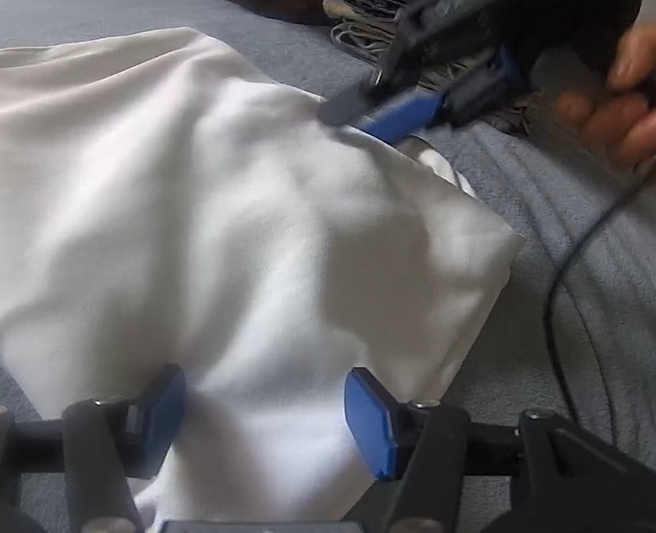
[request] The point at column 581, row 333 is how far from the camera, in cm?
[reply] Roughly 31.3 centimeters.
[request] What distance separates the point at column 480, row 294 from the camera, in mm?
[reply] I'd estimate 219 millimeters.
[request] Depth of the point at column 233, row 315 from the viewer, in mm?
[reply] Depth: 172 millimeters.
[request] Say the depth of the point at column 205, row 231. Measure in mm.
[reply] 185 millimeters.
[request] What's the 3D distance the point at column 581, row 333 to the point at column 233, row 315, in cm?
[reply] approx 24.8 centimeters
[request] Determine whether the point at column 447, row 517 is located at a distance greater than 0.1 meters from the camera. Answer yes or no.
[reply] no
